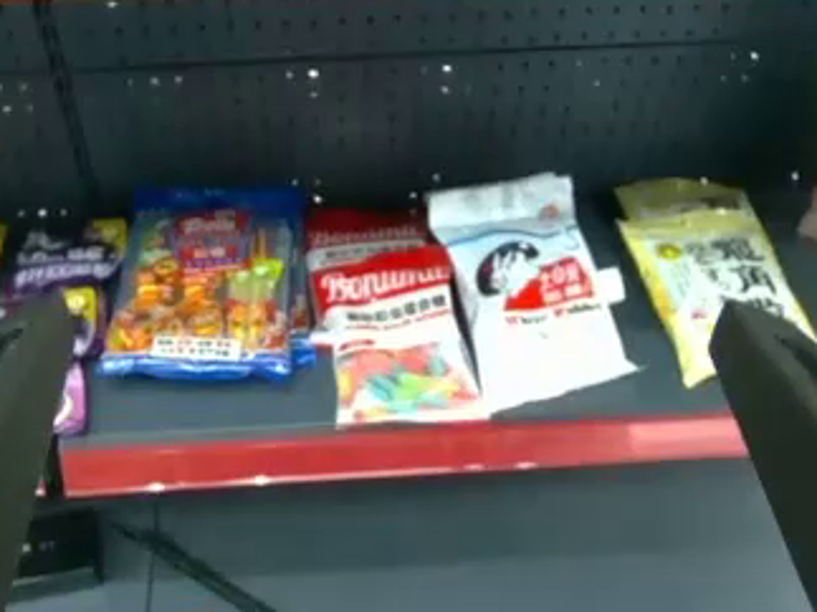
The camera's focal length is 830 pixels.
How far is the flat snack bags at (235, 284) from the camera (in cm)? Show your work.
Real size: about 16.4 cm
Edges: (117, 284), (304, 284)
Size in pixels = 304 - 117 = 187 px
Distance = focal length * real size / size in pixels = 830 * 16.4 / 187 = 72.8 cm
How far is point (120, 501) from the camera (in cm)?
105.0
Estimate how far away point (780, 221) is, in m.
0.827
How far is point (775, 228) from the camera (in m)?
0.823
